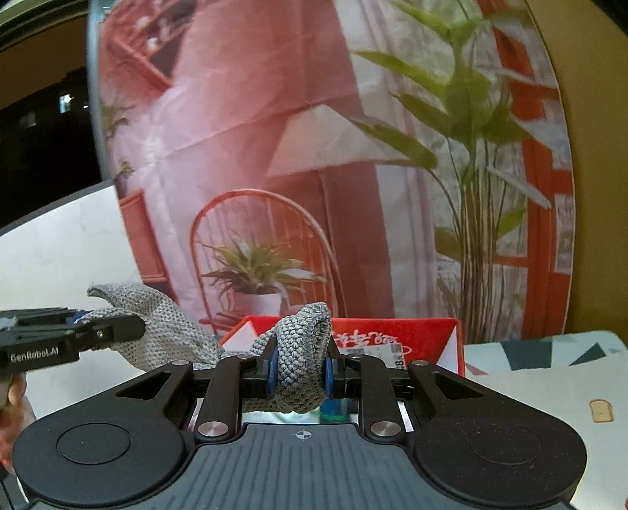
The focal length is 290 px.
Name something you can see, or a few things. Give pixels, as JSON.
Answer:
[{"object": "patterned tablecloth", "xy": [549, 376]}]

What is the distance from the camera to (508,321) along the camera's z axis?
0.506 m

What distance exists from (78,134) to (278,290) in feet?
4.361

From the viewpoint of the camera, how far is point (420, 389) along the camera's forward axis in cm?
7.2

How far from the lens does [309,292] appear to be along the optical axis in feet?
2.300

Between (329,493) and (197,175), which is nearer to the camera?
(329,493)

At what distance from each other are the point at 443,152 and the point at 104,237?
1.279 metres

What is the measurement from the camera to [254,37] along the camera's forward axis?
0.499 metres

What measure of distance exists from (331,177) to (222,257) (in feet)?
1.232

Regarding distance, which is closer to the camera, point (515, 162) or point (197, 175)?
point (515, 162)

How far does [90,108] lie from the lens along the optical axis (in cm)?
99.7

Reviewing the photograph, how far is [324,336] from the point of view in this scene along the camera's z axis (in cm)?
12.4

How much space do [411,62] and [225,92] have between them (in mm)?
424

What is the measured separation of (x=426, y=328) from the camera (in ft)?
1.137

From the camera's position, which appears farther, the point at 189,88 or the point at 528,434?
the point at 189,88

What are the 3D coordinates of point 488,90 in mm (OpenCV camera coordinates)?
(335, -330, 374)

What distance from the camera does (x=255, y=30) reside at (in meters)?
0.490

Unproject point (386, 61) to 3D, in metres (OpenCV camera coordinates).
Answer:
(0.157, -0.399, 0.431)
